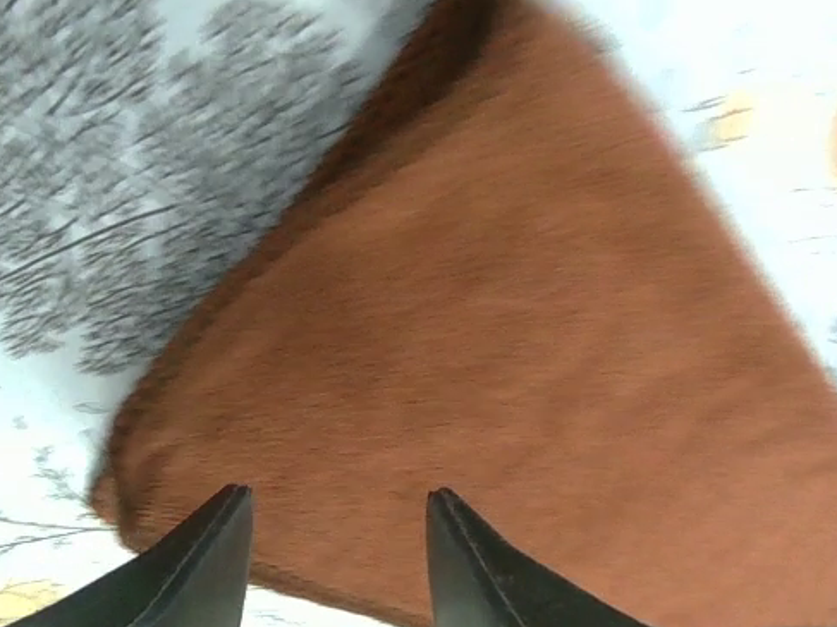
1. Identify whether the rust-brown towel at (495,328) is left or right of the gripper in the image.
Right.
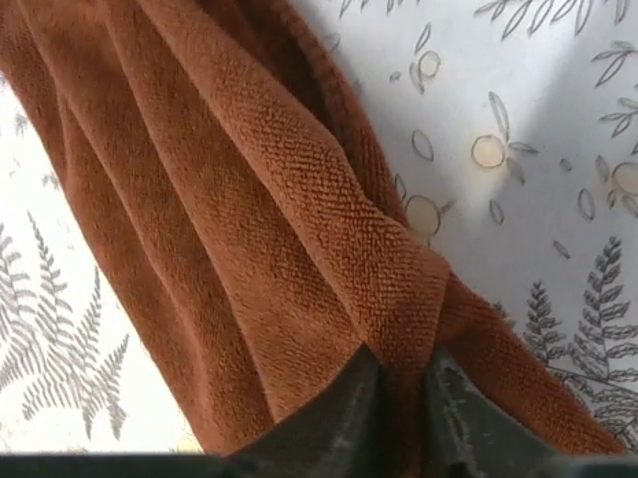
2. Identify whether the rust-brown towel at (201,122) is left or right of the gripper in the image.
Left.
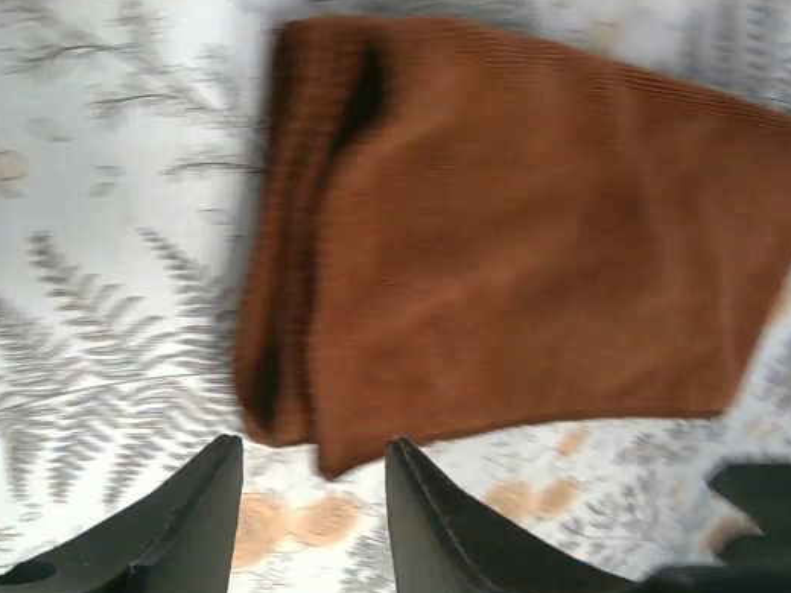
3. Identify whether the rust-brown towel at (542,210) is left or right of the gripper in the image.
Right.
